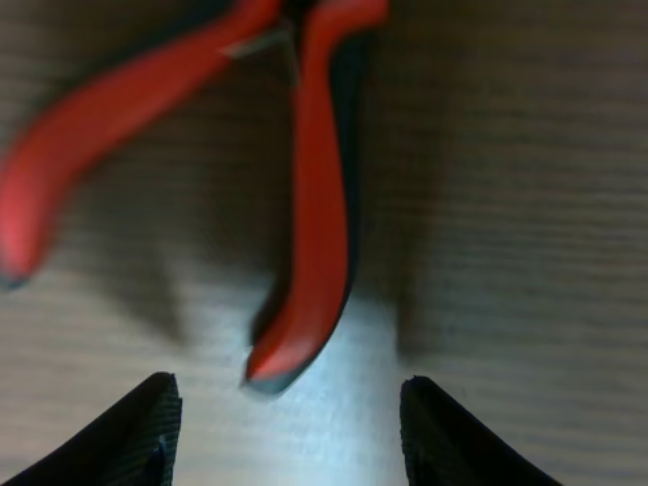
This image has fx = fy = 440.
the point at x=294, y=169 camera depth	3.5 in
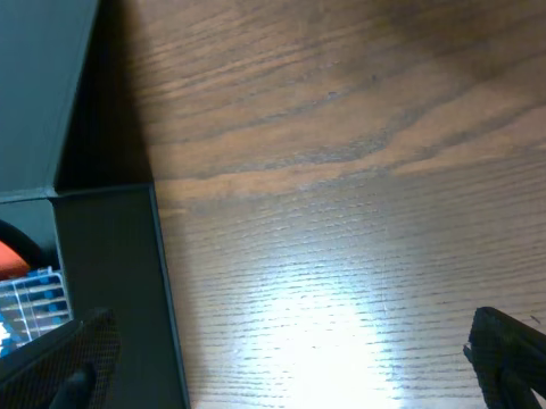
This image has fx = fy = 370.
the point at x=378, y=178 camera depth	8.5 in
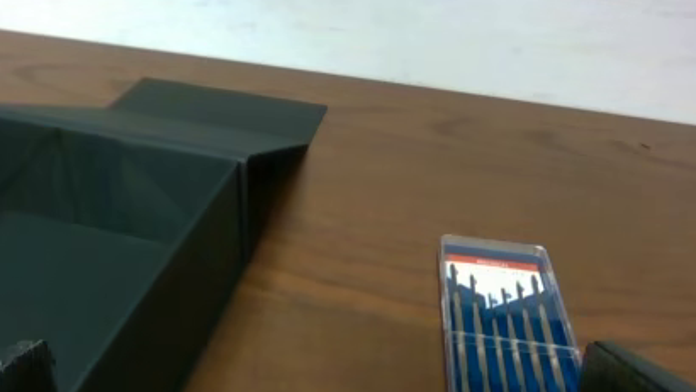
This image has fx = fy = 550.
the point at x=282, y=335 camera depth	12.3 in
